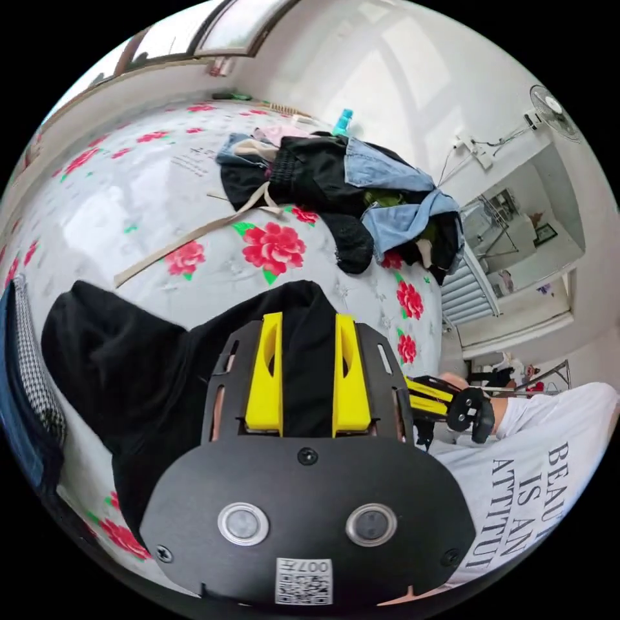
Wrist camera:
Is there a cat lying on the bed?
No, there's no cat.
How far away does the beige strap at (185, 239) sit from the point where this was shot, in mm? Digits only.
377
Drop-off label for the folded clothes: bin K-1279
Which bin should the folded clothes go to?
Bin K-1279
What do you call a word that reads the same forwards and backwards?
It is called a palindrome.
Along the viewing direction, how far away is the point at (423, 429), in mm? Digits only.
465
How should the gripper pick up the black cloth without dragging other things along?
Pinch one edge and lift slowly.
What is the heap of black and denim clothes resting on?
The flower-patterned bed
